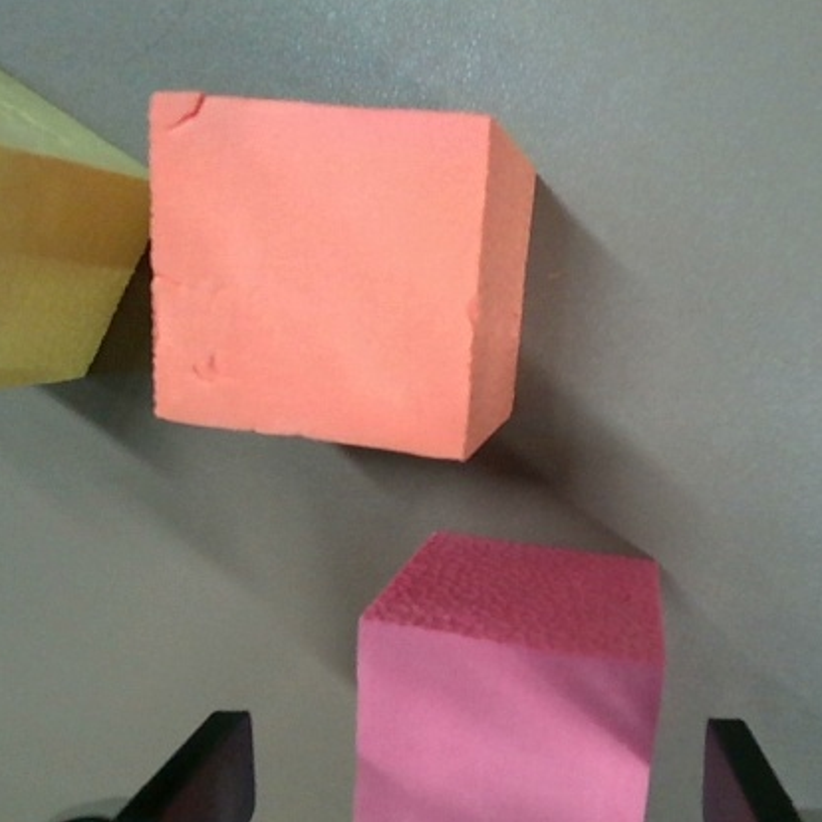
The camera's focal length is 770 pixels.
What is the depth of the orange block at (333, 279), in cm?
13.2
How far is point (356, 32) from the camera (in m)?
0.183
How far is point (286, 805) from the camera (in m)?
0.233
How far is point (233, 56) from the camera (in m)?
0.189
